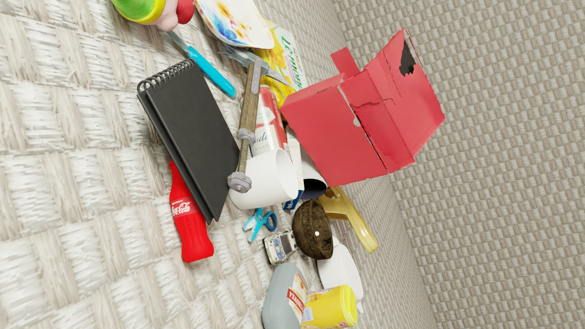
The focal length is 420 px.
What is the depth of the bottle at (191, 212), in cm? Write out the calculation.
Edges: (172, 160), (194, 261)
Actual span ~ 12.0 cm
Span in the image = sqrt((194 - 172)**2 + (261 - 160)**2) = 103 px
Depth = focal length * actual span / span in the image = 420 * 12.0 / 103 = 48.9 cm
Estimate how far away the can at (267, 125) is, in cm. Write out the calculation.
Edges: (263, 84), (262, 153)
Actual span ~ 12.5 cm
Span in the image = sqrt((263 - 262)**2 + (153 - 84)**2) = 69 px
Depth = focal length * actual span / span in the image = 420 * 12.5 / 69 = 76.1 cm
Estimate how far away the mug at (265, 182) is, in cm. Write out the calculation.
Edges: (228, 193), (295, 170)
Actual span ~ 11.1 cm
Span in the image = sqrt((295 - 228)**2 + (193 - 170)**2) = 71 px
Depth = focal length * actual span / span in the image = 420 * 11.1 / 71 = 65.7 cm
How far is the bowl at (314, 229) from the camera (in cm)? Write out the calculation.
Edges: (304, 201), (322, 259)
Actual span ~ 12.0 cm
Span in the image = sqrt((322 - 304)**2 + (259 - 201)**2) = 61 px
Depth = focal length * actual span / span in the image = 420 * 12.0 / 61 = 82.6 cm
